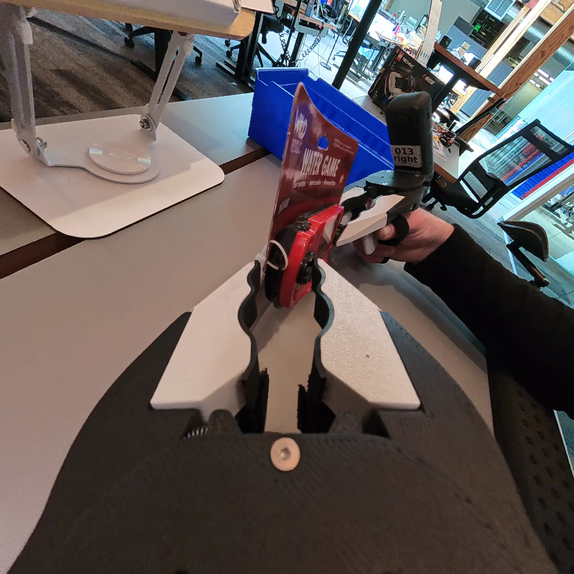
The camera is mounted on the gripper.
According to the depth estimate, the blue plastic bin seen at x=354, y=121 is 21 inches from the camera.
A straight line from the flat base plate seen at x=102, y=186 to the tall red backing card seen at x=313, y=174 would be 10 inches long.
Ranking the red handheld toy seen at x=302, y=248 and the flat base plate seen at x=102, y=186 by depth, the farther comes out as the flat base plate.
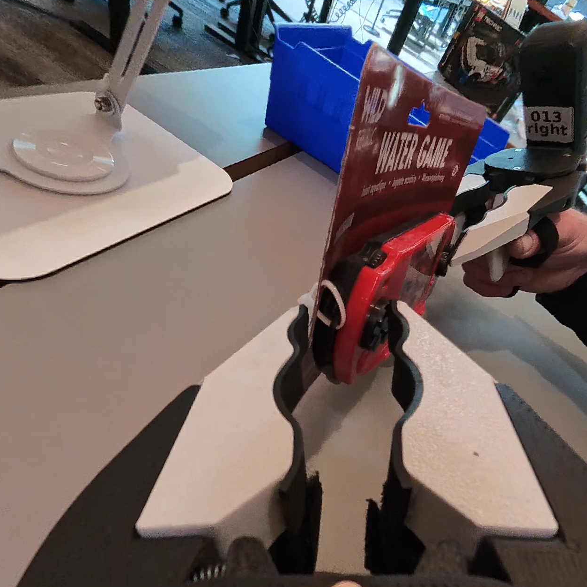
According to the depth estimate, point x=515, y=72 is 56 inches from the camera.
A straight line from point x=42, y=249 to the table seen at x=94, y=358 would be 3 inches long.
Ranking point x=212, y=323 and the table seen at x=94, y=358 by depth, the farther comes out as point x=212, y=323.
